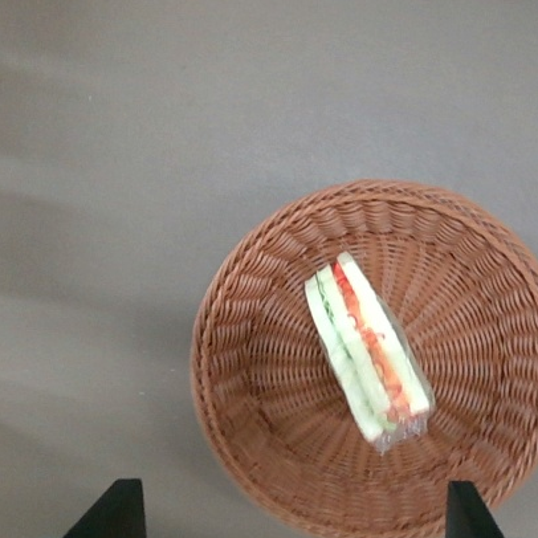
Which edge of the photo, right or left, is the sandwich at (366, 350) farther from?
A: right B: left
B
Which way, right or left, is the wrong direction to pan the camera to centre the basket at (494, 396)?
A: right B: left
B
